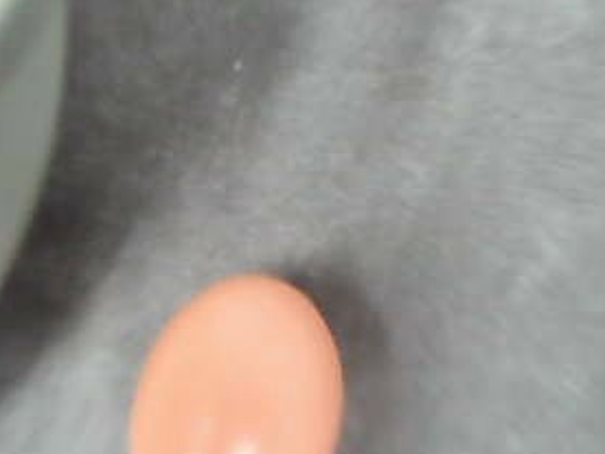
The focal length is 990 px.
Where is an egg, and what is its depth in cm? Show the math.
Position in the image: (237, 406)
Opposite edges: (137, 393), (333, 449)
Size in pixels = √((333 - 137)² + (449 - 393)²) = 204 px
True size ≈ 4.1 cm
Depth = focal length · true size / size in pixels = 990 · 4.1 / 204 = 19.9 cm
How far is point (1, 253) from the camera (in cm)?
20.5
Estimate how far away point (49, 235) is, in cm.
24.1
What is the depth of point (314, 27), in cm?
24.2
